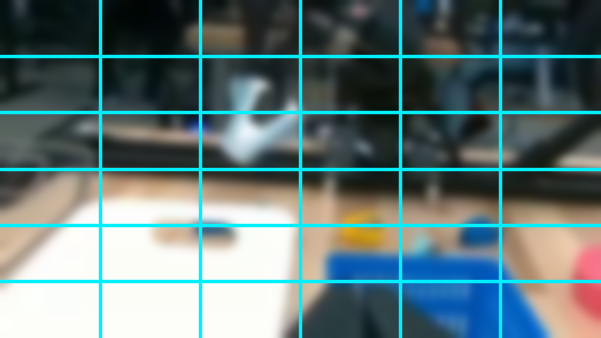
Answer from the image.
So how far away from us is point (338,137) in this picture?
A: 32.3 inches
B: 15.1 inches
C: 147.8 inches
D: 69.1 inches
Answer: A
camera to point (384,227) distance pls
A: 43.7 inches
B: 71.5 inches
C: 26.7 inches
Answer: C
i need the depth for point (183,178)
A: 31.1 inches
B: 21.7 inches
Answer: A
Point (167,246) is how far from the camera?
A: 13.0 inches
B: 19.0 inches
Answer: B
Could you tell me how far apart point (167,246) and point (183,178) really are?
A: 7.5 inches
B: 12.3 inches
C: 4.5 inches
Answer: B
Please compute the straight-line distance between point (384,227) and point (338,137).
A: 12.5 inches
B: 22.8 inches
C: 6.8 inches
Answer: C
